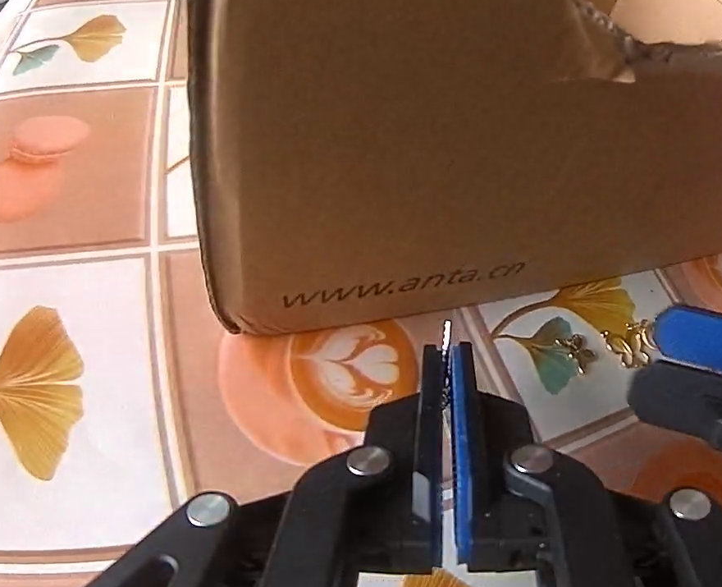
Tell me if the spot at pixel (276, 15) is farther away than the cardboard box at (479, 149).
no

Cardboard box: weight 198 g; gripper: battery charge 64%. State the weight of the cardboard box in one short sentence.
The cardboard box weighs 198 g.

What is the distance between the camera and the spot at pixel (692, 334)? Answer in a sentence.
The z-distance from the camera to the spot at pixel (692, 334) is 12.3 cm.

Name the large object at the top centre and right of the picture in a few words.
A brown cardboard box.

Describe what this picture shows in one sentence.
A black gripper with blue-lined jaws holds a thin, shiny silver item in front of a brown cardboard box on a tablecloth patterned with ginkgo leaves and coffee cups, with small gold-coloured pieces lying to the right.

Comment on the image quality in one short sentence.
The picture is fairly bright but a little soft, with the tablecloth looking washed out on the left.

